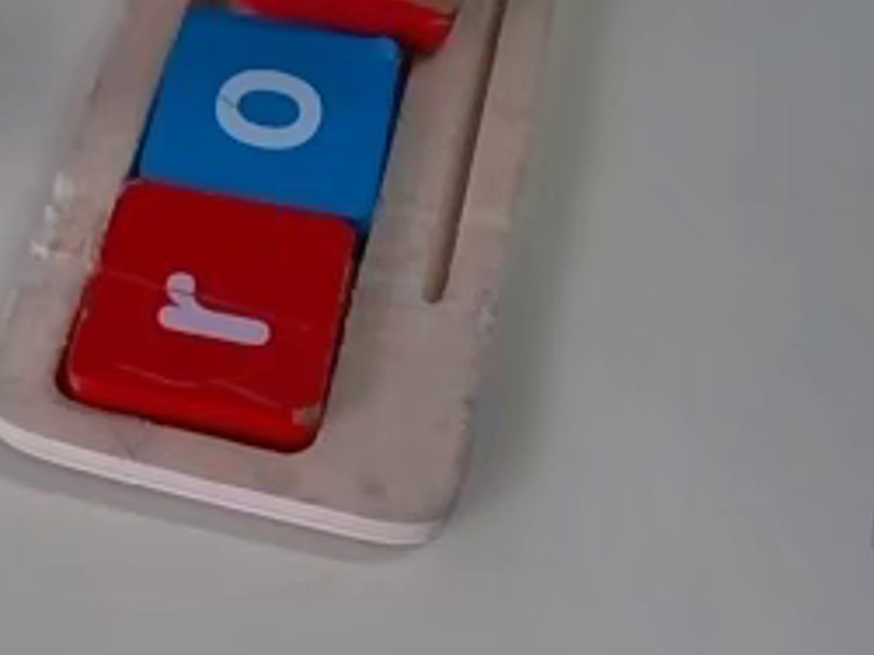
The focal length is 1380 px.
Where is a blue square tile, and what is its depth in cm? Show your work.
Pixel: (269, 113)
Endpoints: (161, 84), (388, 137)
Apparent size = sqrt((388 - 161)^2 + (137 - 84)^2) = 233 px
True size ≈ 3.1 cm
Distance = focal length * true size / apparent size = 1380 * 3.1 / 233 = 18.4 cm
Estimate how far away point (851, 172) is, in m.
0.20
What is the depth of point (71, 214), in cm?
17.7
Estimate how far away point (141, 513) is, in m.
0.16
